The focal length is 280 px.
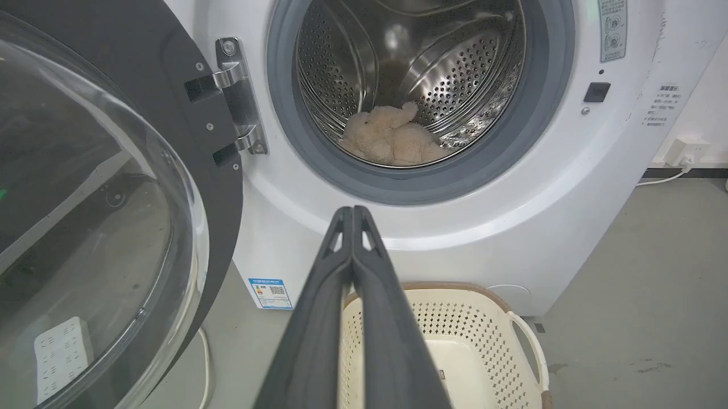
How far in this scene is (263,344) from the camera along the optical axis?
582mm

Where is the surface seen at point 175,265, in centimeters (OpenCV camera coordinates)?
(-18.2, 6.7, 27.1)

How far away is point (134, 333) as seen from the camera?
0.865 ft

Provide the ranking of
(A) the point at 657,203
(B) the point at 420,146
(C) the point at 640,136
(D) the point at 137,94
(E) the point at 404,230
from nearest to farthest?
(D) the point at 137,94 < (C) the point at 640,136 < (E) the point at 404,230 < (B) the point at 420,146 < (A) the point at 657,203

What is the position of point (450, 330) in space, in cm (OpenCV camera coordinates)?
(18.1, 26.6, 54.8)

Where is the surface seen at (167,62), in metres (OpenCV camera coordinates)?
(-0.166, -0.118, 0.234)

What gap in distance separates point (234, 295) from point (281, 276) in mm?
230

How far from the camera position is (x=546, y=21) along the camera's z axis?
0.263 meters

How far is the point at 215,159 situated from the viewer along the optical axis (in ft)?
1.018

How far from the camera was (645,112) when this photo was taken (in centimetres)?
29.1

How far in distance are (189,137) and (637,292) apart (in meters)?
0.935

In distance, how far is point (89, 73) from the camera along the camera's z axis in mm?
192

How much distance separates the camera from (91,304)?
0.251 meters

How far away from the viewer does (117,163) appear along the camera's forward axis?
213mm

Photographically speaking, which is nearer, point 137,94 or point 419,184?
point 137,94

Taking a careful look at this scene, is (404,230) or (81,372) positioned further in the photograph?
(404,230)

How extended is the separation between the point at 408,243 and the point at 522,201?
183 mm

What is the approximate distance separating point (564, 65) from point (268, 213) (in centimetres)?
42.1

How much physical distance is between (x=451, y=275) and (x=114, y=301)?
463 mm

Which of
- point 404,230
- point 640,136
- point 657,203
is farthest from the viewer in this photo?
point 657,203

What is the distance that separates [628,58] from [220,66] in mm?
446

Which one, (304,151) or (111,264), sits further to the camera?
(304,151)

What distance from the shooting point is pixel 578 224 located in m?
0.395
